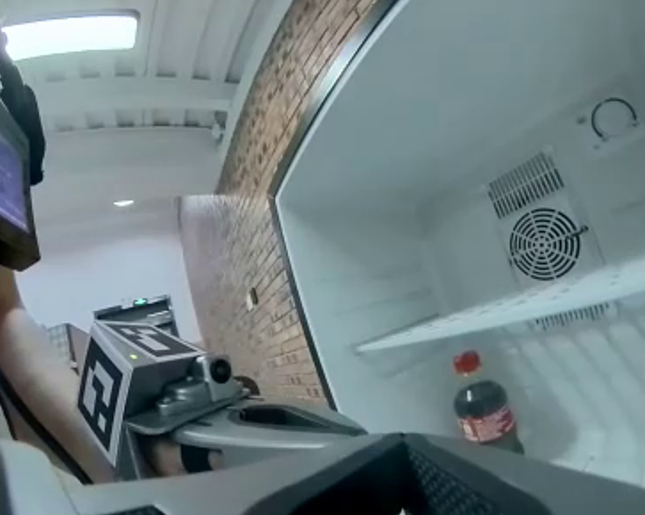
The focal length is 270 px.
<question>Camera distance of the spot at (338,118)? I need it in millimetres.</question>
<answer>approx. 215 millimetres</answer>
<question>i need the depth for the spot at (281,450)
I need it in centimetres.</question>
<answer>approx. 11 centimetres</answer>
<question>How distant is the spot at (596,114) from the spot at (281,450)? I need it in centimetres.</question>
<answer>approx. 37 centimetres</answer>
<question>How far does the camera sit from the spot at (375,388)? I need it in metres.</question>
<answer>approx. 0.28 metres</answer>
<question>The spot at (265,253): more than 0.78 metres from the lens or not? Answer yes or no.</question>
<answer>yes</answer>
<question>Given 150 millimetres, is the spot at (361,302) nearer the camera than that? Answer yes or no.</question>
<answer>no</answer>
